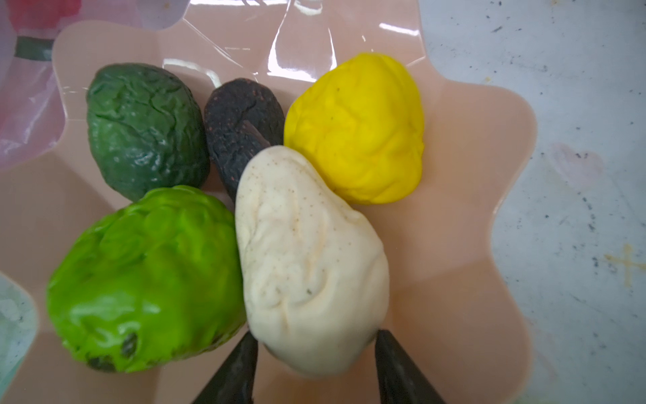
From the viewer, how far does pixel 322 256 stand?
0.075 metres

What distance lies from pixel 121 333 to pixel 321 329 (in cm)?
6.3

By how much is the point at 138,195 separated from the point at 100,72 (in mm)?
55

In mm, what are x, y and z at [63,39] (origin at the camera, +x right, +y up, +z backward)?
(-134, 87, -120)

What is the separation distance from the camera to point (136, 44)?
0.137 m

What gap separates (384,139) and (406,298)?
80mm

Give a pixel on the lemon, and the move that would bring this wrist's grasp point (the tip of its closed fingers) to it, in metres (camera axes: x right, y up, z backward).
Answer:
[357, 129], offset (0.017, 0.082, 0.005)

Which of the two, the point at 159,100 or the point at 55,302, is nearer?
the point at 55,302

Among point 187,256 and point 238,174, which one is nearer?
point 187,256

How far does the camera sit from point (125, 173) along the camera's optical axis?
0.106m

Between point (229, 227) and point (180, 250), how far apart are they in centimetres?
2.0

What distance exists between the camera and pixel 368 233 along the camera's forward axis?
0.083 m

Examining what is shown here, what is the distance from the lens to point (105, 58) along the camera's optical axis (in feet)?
0.431

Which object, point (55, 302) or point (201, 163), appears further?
point (201, 163)

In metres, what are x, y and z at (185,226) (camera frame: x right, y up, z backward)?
(-0.051, -0.005, -0.088)

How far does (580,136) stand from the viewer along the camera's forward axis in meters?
0.168

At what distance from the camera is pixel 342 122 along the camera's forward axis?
0.092 meters

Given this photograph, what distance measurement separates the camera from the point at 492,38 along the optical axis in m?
0.192

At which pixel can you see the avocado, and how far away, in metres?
[145,129], 0.104 metres

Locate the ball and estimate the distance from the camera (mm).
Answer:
(144, 276), 75 mm
